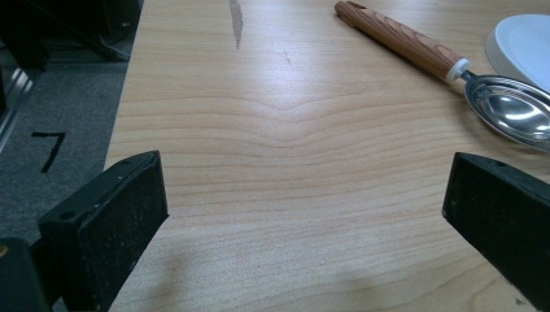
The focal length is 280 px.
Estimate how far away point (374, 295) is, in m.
0.108
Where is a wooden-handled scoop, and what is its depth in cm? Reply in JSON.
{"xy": [432, 56], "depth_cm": 20.0}
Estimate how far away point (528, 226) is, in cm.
6.5
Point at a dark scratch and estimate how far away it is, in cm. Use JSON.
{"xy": [235, 33], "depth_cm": 21.5}
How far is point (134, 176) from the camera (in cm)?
7.1
